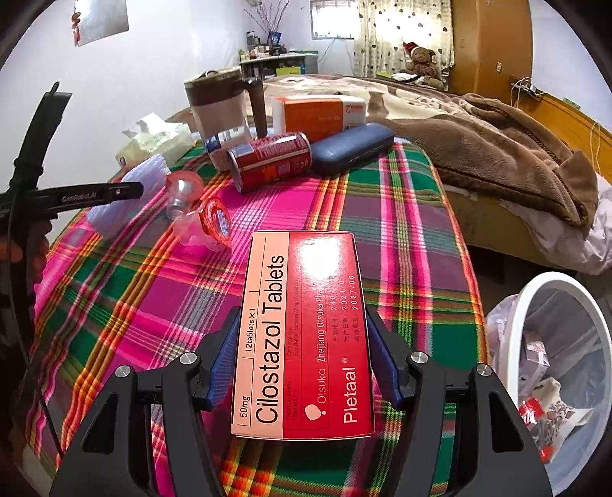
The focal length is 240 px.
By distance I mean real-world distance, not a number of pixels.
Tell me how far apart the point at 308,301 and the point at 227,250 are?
0.107 m

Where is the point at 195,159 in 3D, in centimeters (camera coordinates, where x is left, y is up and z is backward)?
(16.8, 15.1, -32.9)

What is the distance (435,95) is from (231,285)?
68.26 inches

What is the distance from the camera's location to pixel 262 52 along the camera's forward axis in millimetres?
1740

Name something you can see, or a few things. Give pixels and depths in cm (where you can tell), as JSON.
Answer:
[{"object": "tablecloth", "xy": [412, 236], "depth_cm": 18.4}, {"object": "glasses case", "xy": [351, 146]}, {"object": "red tablet box", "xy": [302, 336], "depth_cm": 9.7}, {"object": "clear cup", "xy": [182, 193]}, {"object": "mug", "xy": [218, 103], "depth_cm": 25.5}, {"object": "orange box", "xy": [318, 114], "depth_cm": 28.5}]

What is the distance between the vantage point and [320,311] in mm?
104

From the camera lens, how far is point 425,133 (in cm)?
44.1

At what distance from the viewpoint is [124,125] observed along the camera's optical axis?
3.140 ft

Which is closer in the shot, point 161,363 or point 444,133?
point 161,363

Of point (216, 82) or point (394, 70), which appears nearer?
point (216, 82)

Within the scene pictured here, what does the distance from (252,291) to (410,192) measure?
203mm

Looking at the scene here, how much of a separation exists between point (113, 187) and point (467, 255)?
322mm

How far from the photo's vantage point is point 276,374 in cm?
8.6

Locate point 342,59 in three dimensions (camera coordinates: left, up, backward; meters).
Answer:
(-0.447, 2.058, -1.841)

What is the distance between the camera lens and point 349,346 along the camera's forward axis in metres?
0.093

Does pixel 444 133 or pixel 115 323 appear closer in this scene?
pixel 115 323

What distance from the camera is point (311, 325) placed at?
0.100 m

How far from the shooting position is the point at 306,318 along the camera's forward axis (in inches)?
4.02
